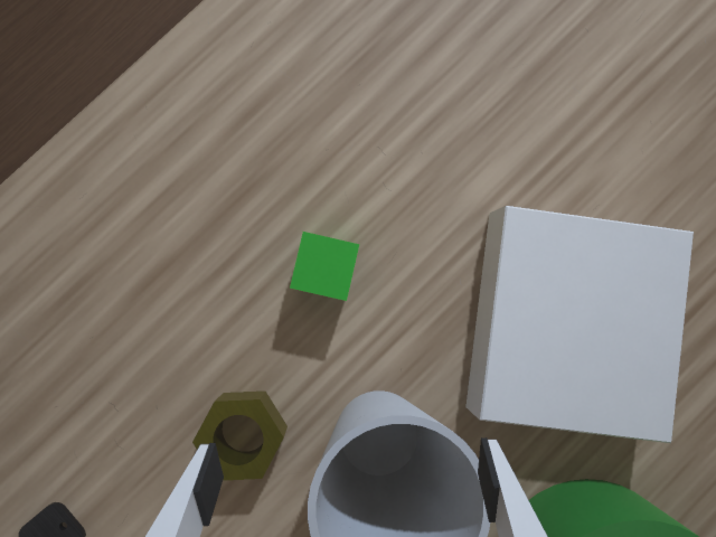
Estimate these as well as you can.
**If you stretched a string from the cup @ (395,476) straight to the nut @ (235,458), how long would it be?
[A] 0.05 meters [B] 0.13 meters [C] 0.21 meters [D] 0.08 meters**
[D] 0.08 meters

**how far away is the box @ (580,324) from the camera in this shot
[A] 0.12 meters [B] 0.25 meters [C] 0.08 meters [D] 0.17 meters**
[B] 0.25 meters

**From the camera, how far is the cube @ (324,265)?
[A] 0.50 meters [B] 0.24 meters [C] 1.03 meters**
[B] 0.24 meters

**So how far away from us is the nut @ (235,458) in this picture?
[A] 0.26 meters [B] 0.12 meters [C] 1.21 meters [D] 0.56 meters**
[A] 0.26 meters

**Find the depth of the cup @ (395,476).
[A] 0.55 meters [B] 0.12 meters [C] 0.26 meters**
[C] 0.26 meters

